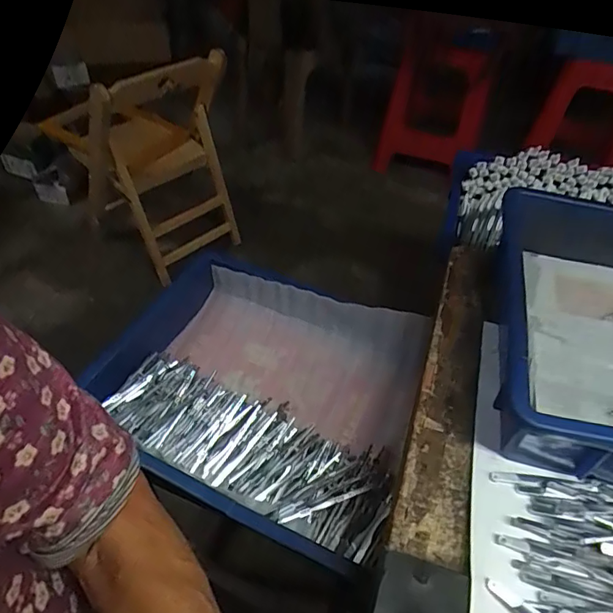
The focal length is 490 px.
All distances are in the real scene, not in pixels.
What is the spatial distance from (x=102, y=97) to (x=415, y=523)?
3.784 ft

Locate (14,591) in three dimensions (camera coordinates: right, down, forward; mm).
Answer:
(-154, 150, 259)

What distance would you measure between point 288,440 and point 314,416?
0.087 m

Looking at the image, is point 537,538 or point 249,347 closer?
point 537,538

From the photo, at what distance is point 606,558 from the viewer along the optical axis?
0.312m

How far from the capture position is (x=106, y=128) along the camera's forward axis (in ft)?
3.885

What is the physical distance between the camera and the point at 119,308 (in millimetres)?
2015

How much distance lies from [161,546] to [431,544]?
6.83 inches

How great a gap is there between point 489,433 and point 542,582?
0.337ft

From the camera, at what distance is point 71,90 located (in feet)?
6.144

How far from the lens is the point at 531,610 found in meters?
0.292

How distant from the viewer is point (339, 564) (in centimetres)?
41.2

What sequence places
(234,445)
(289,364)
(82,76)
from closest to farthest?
(234,445), (289,364), (82,76)

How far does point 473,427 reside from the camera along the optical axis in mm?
386

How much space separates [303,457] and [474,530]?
0.221 m

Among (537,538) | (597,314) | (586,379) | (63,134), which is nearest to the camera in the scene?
(537,538)

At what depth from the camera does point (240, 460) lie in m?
0.513

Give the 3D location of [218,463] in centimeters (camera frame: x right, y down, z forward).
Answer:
(-9.3, 16.6, 51.9)

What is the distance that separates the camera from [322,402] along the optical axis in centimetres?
61.4

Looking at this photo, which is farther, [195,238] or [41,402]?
[195,238]

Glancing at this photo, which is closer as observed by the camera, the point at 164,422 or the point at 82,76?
the point at 164,422

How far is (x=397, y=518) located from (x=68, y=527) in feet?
0.679

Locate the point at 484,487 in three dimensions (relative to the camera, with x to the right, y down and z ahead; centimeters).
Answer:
(12.8, 13.0, 35.3)
